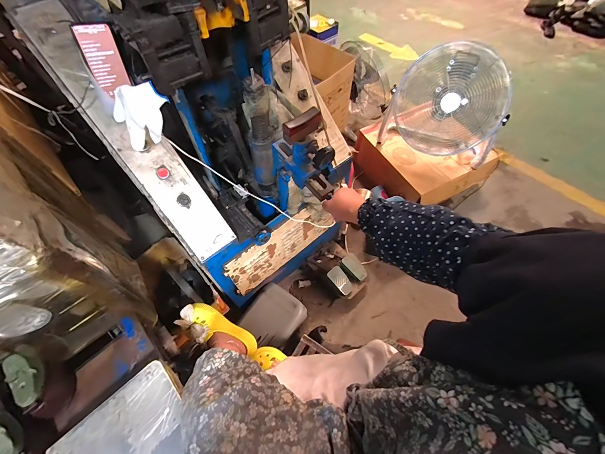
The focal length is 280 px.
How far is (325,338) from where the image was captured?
4.383 feet

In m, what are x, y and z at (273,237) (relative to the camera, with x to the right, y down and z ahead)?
(-0.106, 0.039, 1.000)

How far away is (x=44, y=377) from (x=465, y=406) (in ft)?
2.508

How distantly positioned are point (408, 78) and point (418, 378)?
1.478 metres

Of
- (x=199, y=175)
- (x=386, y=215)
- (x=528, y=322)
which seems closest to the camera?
(x=528, y=322)

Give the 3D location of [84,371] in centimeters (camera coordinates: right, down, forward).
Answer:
(-49.4, 32.6, 62.4)

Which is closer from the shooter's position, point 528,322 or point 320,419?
point 528,322

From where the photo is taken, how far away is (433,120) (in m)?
1.477

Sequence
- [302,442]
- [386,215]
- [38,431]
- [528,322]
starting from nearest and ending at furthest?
[528,322]
[302,442]
[386,215]
[38,431]

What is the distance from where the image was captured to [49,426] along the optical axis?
1.845ft

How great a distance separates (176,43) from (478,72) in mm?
1305

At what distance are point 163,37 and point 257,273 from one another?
78.4 cm

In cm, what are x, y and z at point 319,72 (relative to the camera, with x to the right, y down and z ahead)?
(8.5, -78.3, 140.3)

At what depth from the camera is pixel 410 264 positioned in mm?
452

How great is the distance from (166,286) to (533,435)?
1179mm

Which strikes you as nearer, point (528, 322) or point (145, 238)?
point (528, 322)

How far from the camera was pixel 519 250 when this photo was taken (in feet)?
0.817

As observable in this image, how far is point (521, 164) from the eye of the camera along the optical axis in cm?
183.7

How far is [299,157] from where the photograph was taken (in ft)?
2.087

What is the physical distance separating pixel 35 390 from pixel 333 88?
131.3 cm

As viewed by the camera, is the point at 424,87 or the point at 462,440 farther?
the point at 424,87

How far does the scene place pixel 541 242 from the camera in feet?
0.799

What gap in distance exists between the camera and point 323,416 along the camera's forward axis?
1.421 feet
